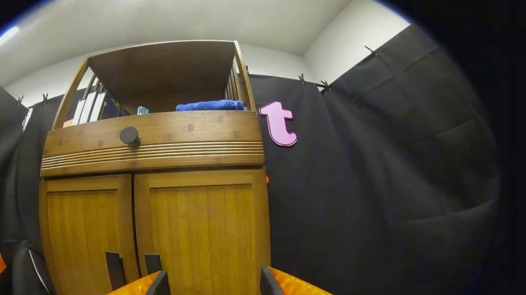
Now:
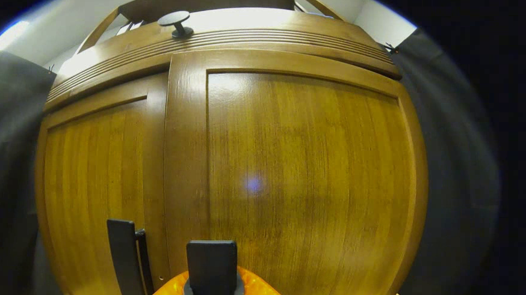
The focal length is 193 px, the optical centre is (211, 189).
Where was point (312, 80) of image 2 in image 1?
[185, 168]
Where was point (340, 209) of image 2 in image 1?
[194, 220]
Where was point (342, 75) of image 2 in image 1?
[201, 162]
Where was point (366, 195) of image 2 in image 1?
[208, 214]
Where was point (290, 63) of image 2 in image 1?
[177, 161]
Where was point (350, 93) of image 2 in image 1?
[203, 171]
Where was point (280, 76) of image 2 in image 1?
[171, 168]
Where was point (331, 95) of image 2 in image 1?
[193, 174]
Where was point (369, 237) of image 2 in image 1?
[214, 231]
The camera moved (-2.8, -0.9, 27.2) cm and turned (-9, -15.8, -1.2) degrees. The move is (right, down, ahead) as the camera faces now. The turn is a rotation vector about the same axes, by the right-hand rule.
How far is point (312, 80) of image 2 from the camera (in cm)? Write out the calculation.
Same point in image 1: (185, 168)
Lens distortion: too large to triangulate
Depth by eye ≈ 12.3 cm
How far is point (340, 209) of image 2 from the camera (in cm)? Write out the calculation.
Same point in image 1: (194, 220)
Lens distortion: too large to triangulate
Depth by eye ≈ 12.9 cm
